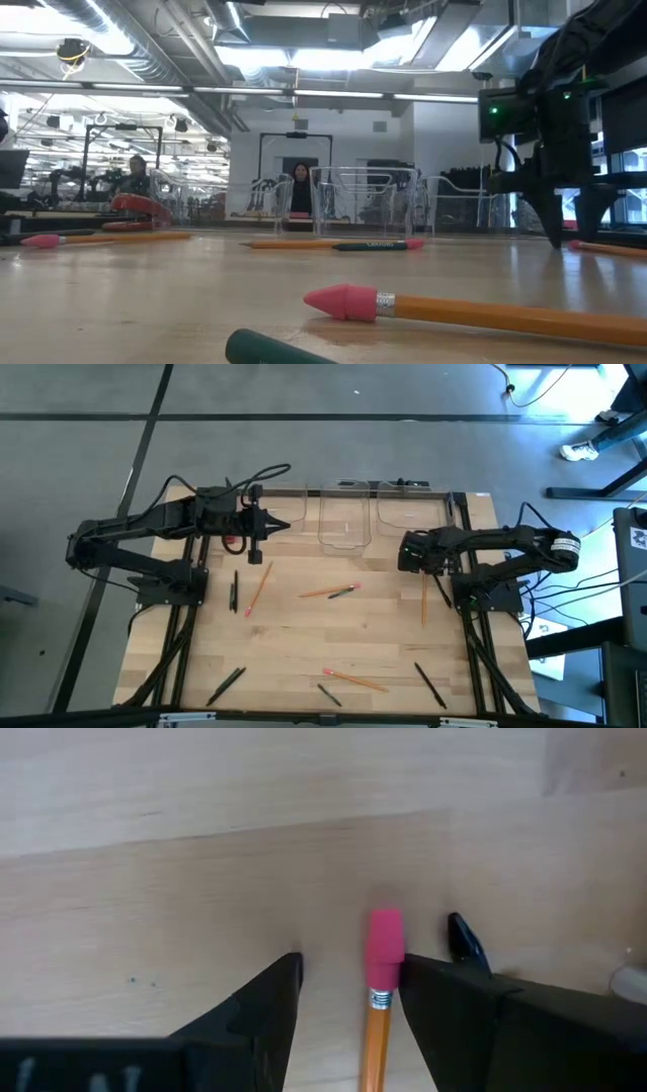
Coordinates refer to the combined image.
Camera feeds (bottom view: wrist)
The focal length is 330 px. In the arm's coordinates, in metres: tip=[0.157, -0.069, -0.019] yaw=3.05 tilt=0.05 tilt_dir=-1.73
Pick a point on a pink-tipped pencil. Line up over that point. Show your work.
Pink-tipped pencil: pixel (381, 1001)
Going straight down, the gripper lands at: (353, 965)
Error right in the picture ≈ 0.009 m
Error up in the picture ≈ -0.009 m
Picture right, in the arm's axes = (cos(yaw), sin(yaw)) = (cos(3.05), sin(3.05)) = (-0.996, 0.091)
Picture up, in the arm's axes = (-sin(yaw), cos(yaw)) = (-0.091, -0.996)
Move = error right × picture right + error up × picture up = 0.009 × (-0.996, 0.091) + (-0.009) × (-0.091, -0.996) = (-0.008, 0.010) m
New position = tip + move = (0.157, -0.069) + (-0.008, 0.010) = (0.149, -0.059) m
Distance to move = √((-0.008)² + 0.010²) = 0.013 m
Already lined up (within 0.02 m)? 0.013 < 0.02, so yes
